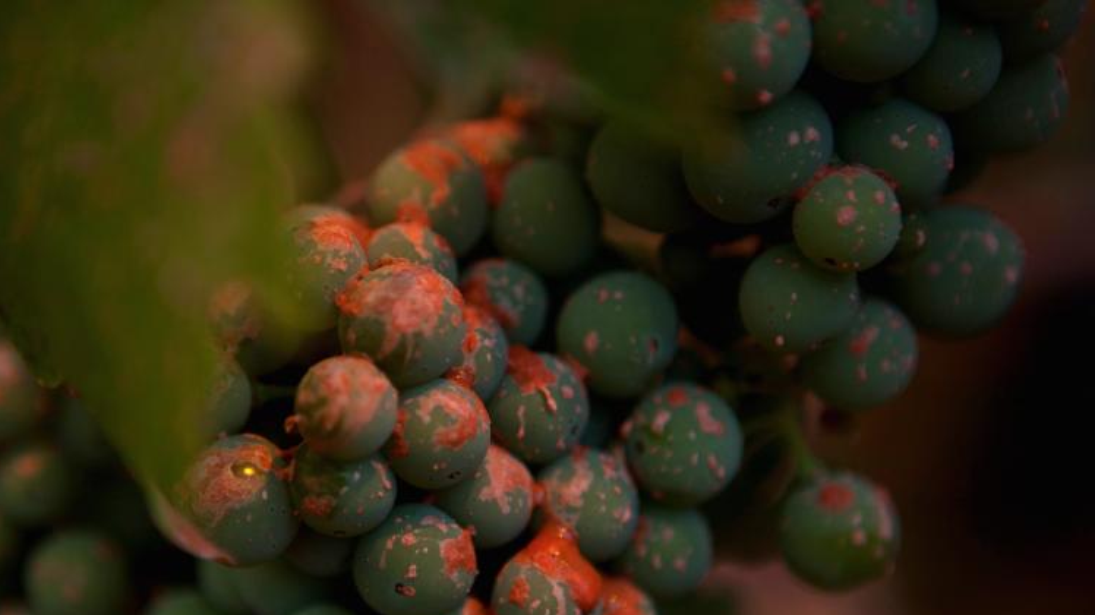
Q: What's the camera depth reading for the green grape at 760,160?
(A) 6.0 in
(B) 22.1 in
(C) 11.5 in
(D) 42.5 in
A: A
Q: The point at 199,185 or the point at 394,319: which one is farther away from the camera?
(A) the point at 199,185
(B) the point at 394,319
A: B
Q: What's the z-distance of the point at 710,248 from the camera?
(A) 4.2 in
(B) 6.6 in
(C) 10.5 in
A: B
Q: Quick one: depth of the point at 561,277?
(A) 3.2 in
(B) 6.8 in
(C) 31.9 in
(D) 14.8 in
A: B
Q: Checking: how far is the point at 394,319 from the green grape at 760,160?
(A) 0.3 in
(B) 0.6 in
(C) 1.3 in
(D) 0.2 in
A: C
